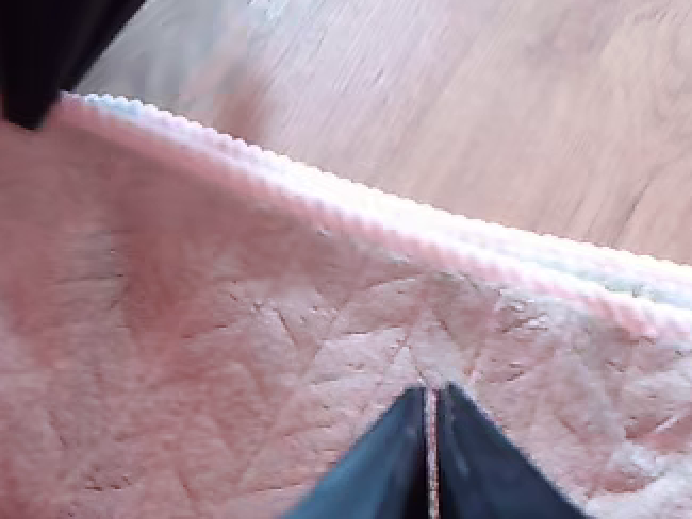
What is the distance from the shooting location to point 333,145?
0.341 meters

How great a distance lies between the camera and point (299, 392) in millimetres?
278

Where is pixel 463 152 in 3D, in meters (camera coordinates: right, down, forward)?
(0.041, -0.038, 0.333)

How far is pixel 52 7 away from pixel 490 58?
0.159 metres

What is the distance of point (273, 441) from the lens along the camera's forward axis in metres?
0.271

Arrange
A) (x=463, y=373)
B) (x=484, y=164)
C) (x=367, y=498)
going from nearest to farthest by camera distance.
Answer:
(x=367, y=498)
(x=463, y=373)
(x=484, y=164)

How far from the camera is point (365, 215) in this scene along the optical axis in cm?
30.0

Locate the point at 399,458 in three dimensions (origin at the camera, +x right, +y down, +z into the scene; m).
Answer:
(0.006, 0.022, 0.108)

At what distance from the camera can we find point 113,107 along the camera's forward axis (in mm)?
322

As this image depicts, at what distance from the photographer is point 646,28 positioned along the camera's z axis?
357 millimetres

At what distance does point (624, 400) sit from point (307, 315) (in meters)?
0.094

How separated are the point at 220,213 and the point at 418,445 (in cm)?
20.3

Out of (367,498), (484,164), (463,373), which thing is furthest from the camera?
(484,164)

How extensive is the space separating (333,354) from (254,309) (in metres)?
0.029

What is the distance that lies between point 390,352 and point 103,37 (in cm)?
13.2

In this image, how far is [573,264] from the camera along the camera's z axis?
0.953ft

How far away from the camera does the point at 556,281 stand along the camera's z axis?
0.924 feet

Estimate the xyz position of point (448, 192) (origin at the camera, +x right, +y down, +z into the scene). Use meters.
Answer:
(0.035, -0.023, 0.324)

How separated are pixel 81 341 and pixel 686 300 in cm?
18.0

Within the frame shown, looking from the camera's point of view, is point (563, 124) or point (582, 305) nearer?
point (582, 305)

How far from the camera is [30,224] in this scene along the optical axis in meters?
0.314

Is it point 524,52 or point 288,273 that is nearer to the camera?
point 288,273

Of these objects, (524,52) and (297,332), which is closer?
(297,332)
